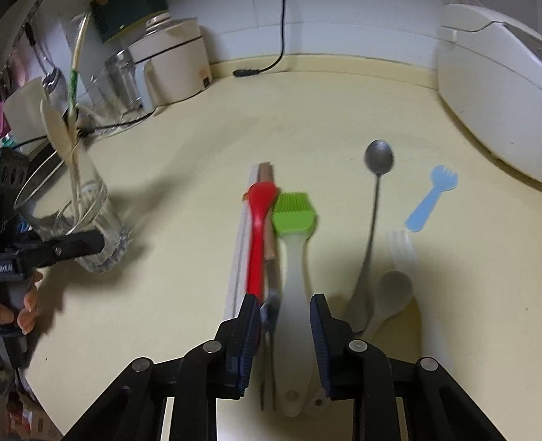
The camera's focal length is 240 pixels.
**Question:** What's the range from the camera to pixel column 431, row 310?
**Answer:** 12.5 cm

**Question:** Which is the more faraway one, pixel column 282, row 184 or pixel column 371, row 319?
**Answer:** pixel column 282, row 184

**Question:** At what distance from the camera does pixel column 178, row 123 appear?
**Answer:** 38.1 cm

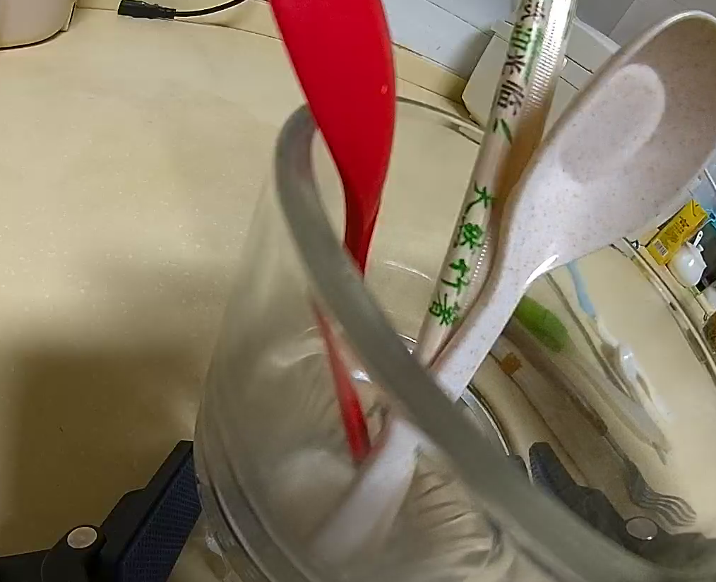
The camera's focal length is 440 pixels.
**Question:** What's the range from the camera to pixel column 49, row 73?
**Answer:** 22.1 cm

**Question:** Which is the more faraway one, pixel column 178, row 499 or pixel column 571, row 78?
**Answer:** pixel column 571, row 78

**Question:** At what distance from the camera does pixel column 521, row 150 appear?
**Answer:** 7.0 cm

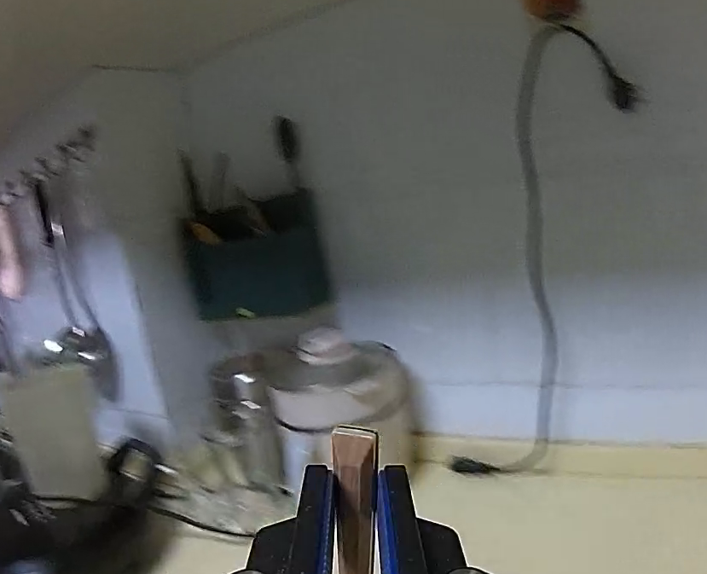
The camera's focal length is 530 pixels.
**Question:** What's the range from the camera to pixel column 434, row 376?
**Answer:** 70.3 cm

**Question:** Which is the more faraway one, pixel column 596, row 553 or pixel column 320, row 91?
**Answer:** pixel column 320, row 91

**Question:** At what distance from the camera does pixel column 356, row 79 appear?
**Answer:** 66.3 cm

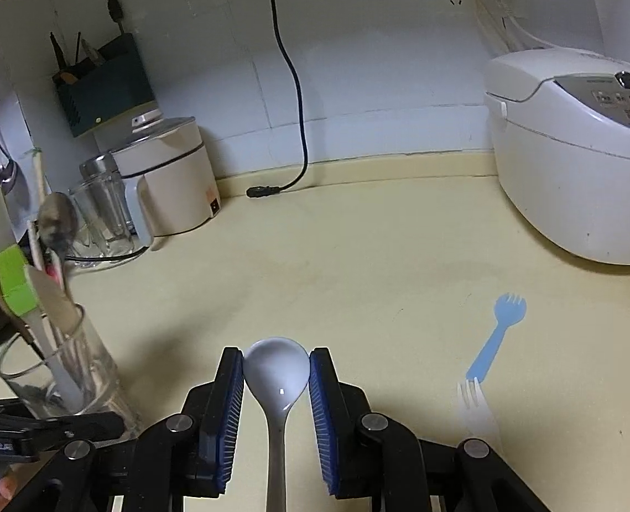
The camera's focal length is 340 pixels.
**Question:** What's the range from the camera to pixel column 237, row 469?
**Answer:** 18.6 cm

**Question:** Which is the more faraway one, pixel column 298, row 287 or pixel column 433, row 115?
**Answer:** pixel column 433, row 115

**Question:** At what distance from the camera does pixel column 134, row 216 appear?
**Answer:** 49.4 cm

